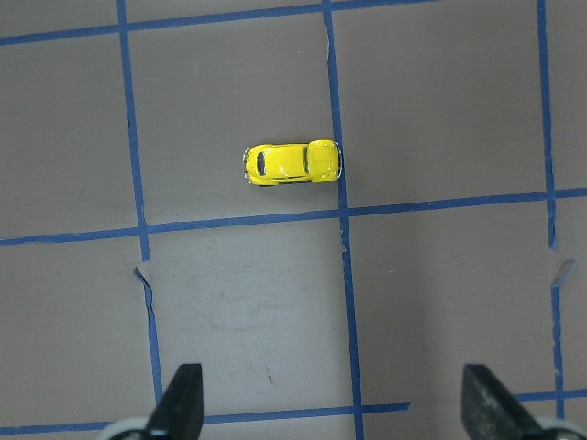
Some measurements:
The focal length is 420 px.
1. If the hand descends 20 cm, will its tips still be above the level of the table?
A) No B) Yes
B) Yes
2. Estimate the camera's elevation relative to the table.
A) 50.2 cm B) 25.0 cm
A) 50.2 cm
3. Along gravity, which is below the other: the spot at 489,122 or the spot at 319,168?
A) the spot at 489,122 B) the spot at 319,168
A) the spot at 489,122
